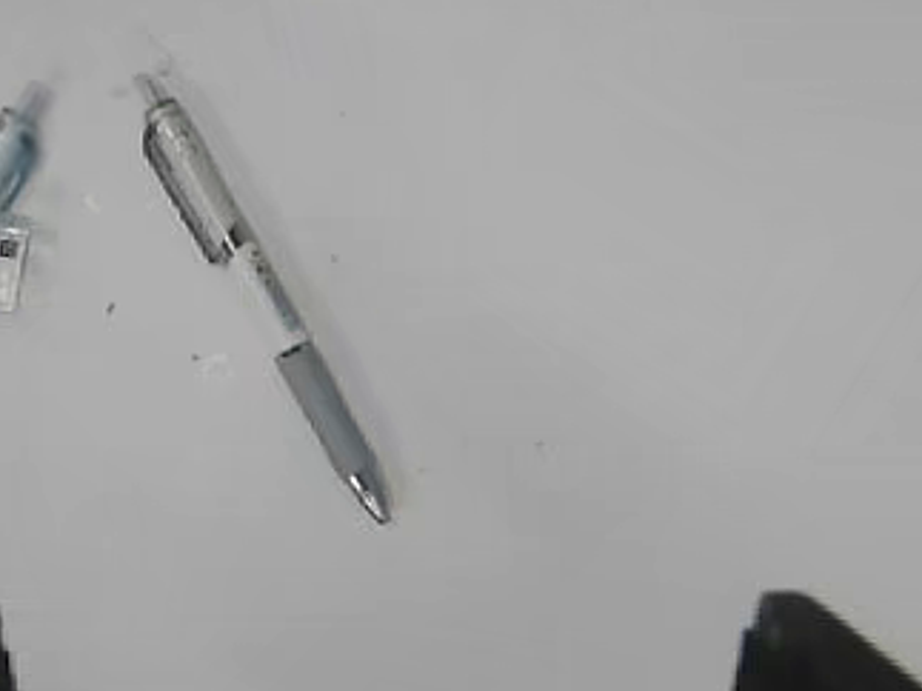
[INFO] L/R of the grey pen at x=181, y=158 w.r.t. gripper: left
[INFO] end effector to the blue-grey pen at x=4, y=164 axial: 30.4 cm
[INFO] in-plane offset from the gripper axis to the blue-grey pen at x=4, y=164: left: 10.1 cm, down: 4.9 cm
